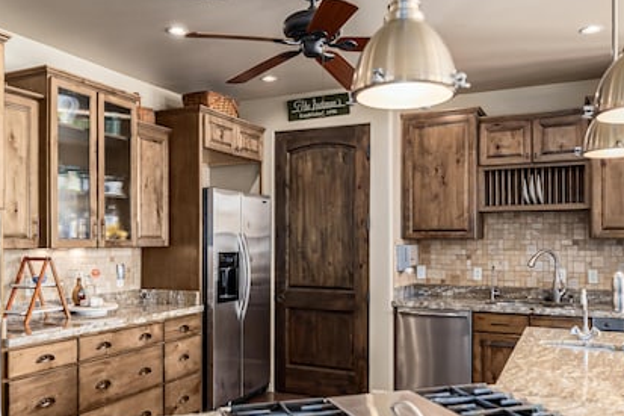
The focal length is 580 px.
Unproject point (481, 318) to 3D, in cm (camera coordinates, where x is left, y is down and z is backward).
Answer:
(-126, 83, -428)

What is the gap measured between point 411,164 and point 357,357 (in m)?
1.67

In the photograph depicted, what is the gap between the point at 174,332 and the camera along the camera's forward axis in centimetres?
391

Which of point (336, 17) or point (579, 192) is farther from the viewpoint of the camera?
point (579, 192)

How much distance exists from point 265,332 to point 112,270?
1.43 metres

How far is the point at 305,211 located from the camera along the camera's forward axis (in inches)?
198

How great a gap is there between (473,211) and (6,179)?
3.32 metres

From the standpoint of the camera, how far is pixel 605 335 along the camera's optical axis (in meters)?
2.94

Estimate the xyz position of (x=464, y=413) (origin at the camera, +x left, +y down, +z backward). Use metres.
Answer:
(-0.41, 0.55, -1.52)

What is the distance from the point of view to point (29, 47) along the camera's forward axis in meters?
3.68

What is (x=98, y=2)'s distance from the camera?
10.3ft

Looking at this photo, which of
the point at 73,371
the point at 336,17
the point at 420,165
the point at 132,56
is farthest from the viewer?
the point at 420,165

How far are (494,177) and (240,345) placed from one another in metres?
2.48

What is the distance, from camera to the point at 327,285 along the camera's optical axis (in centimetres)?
491

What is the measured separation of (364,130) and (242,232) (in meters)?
1.33

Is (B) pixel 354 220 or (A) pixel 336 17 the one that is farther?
(B) pixel 354 220

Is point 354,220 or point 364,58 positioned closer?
point 364,58

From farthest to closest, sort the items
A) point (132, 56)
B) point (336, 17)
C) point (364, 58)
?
point (132, 56) > point (336, 17) > point (364, 58)

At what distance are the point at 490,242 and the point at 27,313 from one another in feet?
11.9

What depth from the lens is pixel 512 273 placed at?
4.85 m

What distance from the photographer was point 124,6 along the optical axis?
3.20 metres

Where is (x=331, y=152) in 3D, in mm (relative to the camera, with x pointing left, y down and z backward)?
(-167, -473, -4990)

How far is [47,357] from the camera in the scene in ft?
9.62
